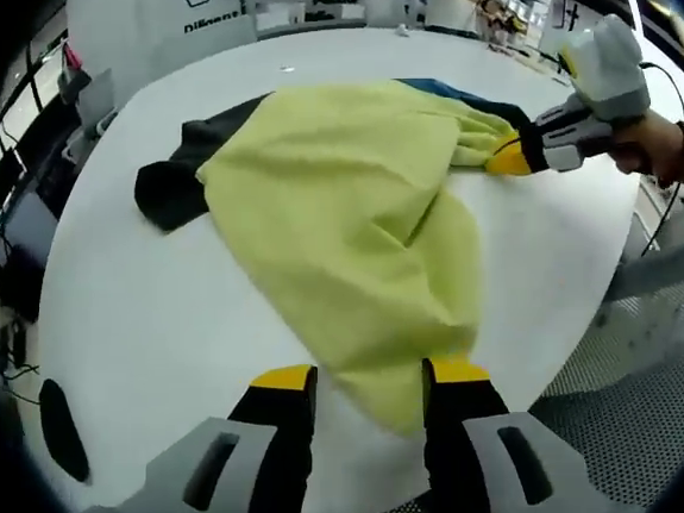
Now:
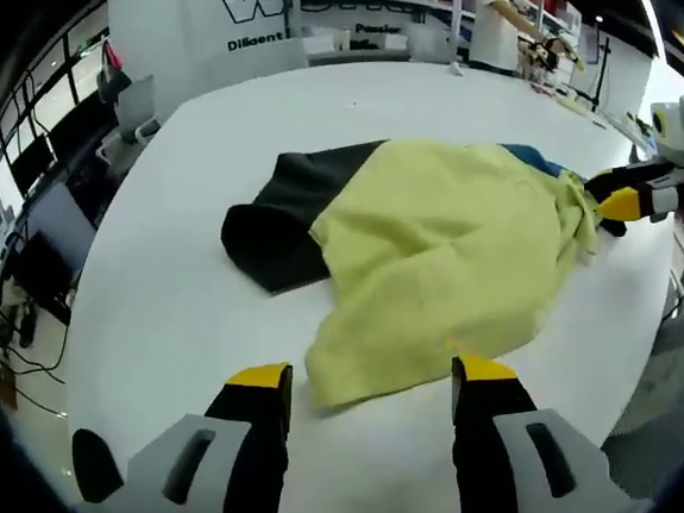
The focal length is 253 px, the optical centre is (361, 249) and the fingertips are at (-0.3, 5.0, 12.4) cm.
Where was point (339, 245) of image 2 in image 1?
[216, 183]
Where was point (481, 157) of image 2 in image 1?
[370, 92]
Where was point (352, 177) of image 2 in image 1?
[238, 130]
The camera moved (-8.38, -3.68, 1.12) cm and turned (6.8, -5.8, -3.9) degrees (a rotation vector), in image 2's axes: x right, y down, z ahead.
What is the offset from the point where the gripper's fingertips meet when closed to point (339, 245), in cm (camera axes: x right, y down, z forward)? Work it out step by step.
In image 1: (216, 183)
Lens distortion: too large to triangulate
Estimated depth ≈ 18.6 cm
Right of the camera = (x − centre x) × depth / focal length = (339 − 361) × 18.6 / 253 = -1.6 cm
Down from the camera = (y − centre y) × depth / focal length = (245 − 249) × 18.6 / 253 = -0.3 cm
Offset = (right, down, depth) − fingertips = (-1.6, -0.3, 18.6) − (-0.3, 5.0, 12.4) = (-1.3, -5.3, 6.2) cm
Between the fingers? no
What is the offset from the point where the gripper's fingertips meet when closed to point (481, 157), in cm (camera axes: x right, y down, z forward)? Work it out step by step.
In image 1: (370, 92)
Lens distortion: too large to triangulate
Estimated depth ≈ 27.1 cm
Right of the camera ≈ 14.7 cm
Down from the camera ≈ -11.3 cm
Offset = (right, down, depth) − fingertips = (14.7, -11.3, 27.1) − (-0.3, 5.0, 12.4) = (15.0, -16.3, 14.7) cm
Between the fingers? no
